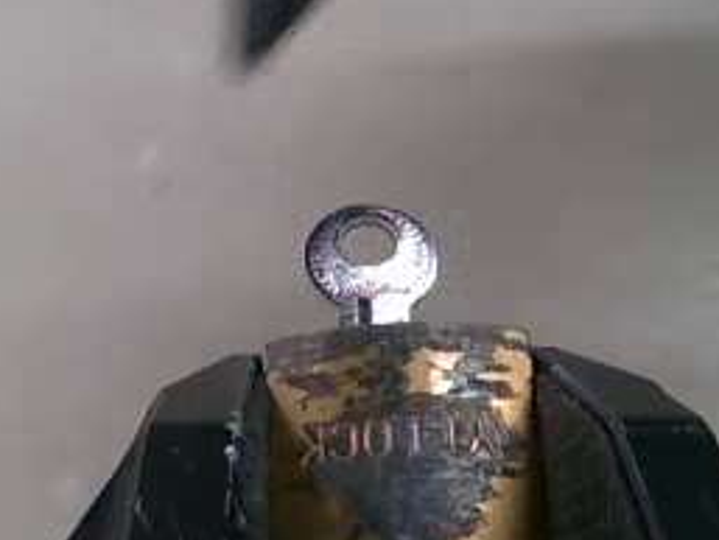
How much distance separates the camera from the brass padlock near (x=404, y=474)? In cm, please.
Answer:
It's about 8.9 centimetres away.
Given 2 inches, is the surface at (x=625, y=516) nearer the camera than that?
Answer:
no
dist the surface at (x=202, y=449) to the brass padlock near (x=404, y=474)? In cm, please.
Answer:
They're about 2.0 centimetres apart.
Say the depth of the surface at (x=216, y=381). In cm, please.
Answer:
Somewhere near 8.9 centimetres.
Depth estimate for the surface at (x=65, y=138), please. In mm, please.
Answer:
Estimated at 250 millimetres.
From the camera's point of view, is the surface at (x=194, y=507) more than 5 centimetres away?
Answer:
yes
